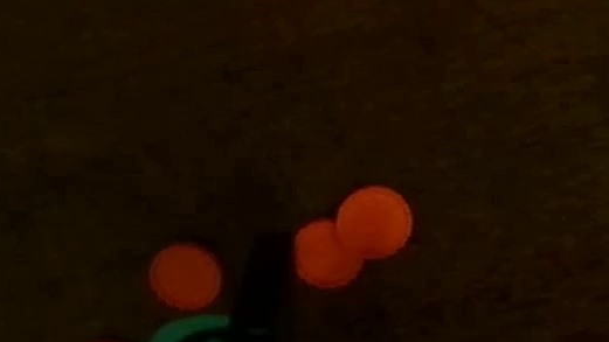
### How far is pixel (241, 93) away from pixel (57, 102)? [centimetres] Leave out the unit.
7.7

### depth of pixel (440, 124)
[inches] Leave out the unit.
13.5

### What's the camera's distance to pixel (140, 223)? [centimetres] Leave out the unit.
38.2

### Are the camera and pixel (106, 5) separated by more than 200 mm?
Yes

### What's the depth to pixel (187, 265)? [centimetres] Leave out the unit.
38.1

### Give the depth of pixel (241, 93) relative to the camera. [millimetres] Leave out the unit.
350

